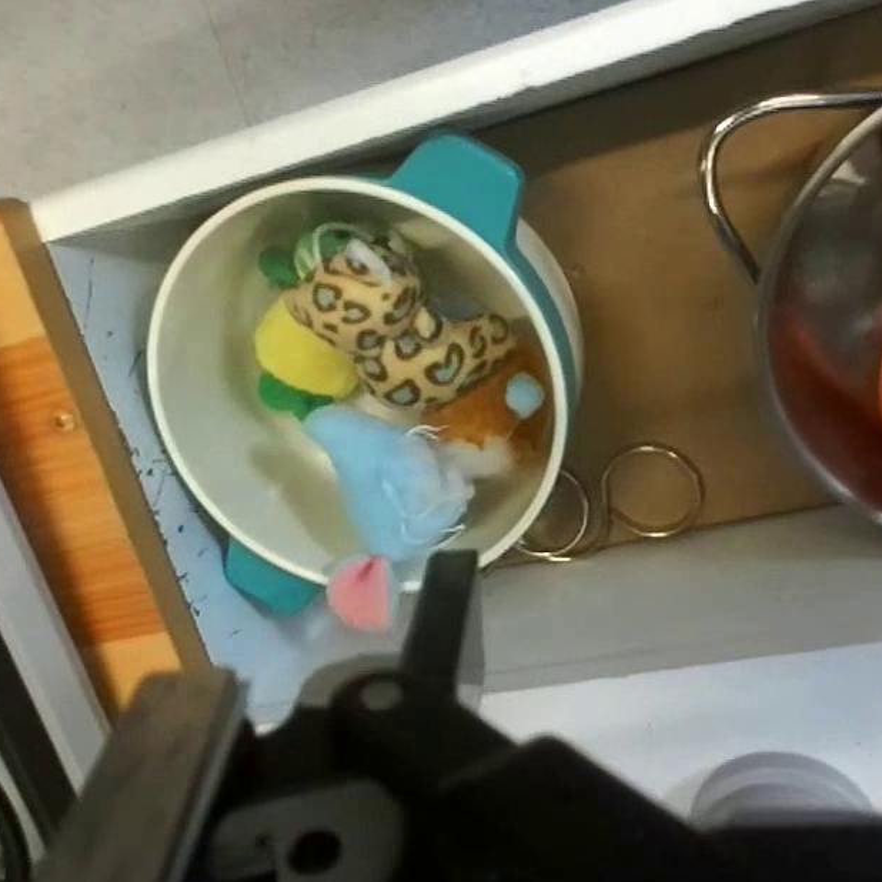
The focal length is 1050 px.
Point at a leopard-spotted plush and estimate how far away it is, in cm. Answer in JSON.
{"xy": [423, 356], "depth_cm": 29.8}
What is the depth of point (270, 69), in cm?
82.4
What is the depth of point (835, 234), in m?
0.286
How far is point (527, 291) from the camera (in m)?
0.280
